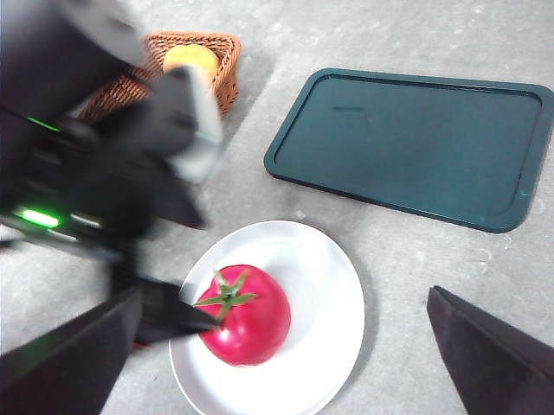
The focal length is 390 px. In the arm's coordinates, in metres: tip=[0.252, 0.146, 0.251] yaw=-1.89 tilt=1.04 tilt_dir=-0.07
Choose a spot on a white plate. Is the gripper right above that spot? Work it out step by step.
White plate: at (297, 382)
Going straight down, the gripper lands at: (398, 408)
Offset right in the picture ≈ -0.076 m
Offset up in the picture ≈ 0.021 m
Picture right, in the arm's axes = (cos(yaw), sin(yaw)) = (cos(-1.89), sin(-1.89)) = (-0.314, -0.949)
Picture up, in the arm's axes = (-sin(yaw), cos(yaw)) = (0.949, -0.314)
Move = offset right · picture right + offset up · picture up = -0.076 · (-0.314, -0.949) + 0.021 · (0.949, -0.314) = (0.044, 0.066) m
Goal = tip + move = (0.252, 0.146) + (0.044, 0.066) = (0.296, 0.212) m
Distance to move = √(0.044² + 0.066²) = 0.079 m
Lined up (within 0.02 m)? 0.079 ≥ 0.02, so no
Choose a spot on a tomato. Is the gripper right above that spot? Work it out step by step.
Tomato: at (245, 298)
Going straight down, the gripper lands at: (398, 408)
Offset right in the picture ≈ -0.092 m
Offset up in the picture ≈ 0.068 m
Picture right, in the arm's axes = (cos(yaw), sin(yaw)) = (cos(-1.89), sin(-1.89)) = (-0.314, -0.949)
Picture up, in the arm's axes = (-sin(yaw), cos(yaw)) = (0.949, -0.314)
Move = offset right · picture right + offset up · picture up = -0.092 · (-0.314, -0.949) + 0.068 · (0.949, -0.314) = (0.093, 0.066) m
Goal = tip + move = (0.252, 0.146) + (0.093, 0.066) = (0.345, 0.212) m
Distance to move = √(0.093² + 0.066²) = 0.114 m
Lined up (within 0.02 m)? 0.114 ≥ 0.02, so no
